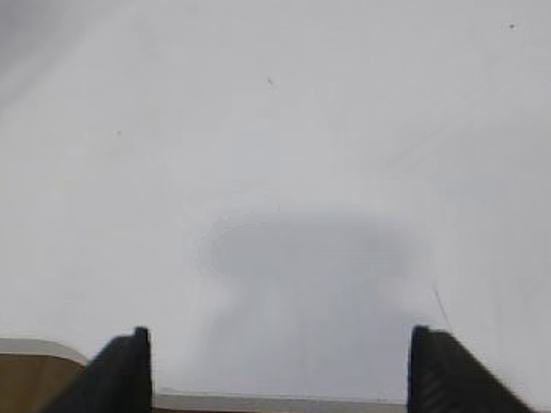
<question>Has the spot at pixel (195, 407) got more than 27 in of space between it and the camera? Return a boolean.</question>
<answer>false</answer>
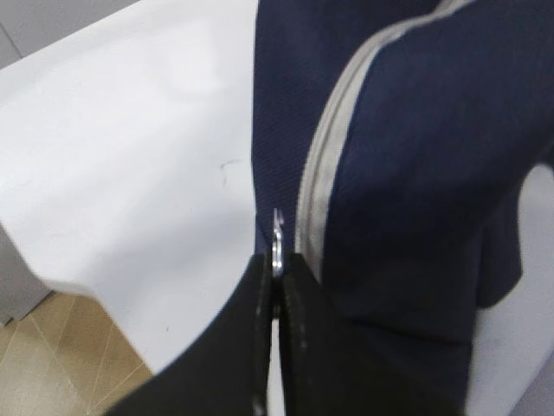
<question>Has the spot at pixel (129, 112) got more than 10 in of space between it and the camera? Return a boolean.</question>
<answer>true</answer>
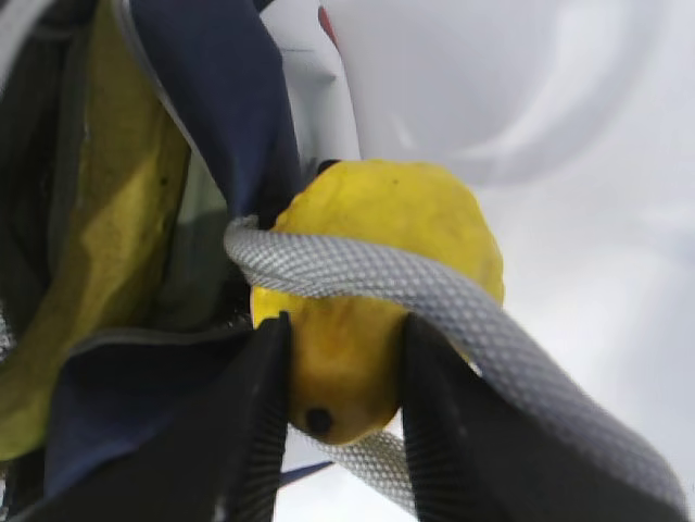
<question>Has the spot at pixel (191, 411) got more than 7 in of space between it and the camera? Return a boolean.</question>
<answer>false</answer>
